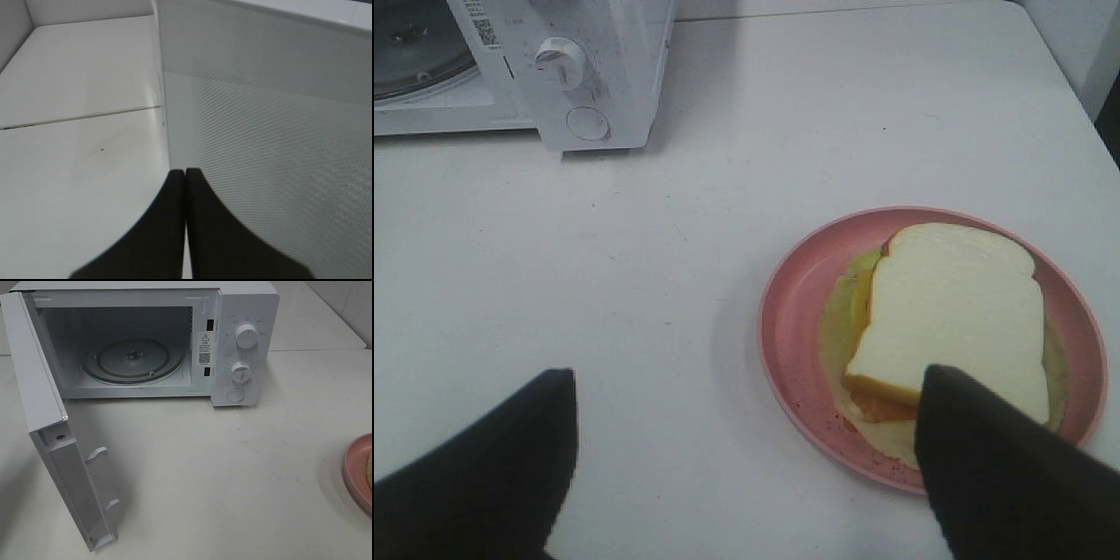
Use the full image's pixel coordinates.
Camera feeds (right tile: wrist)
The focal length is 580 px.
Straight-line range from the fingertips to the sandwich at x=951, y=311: 26 cm.
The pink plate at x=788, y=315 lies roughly 29 cm from the fingertips.
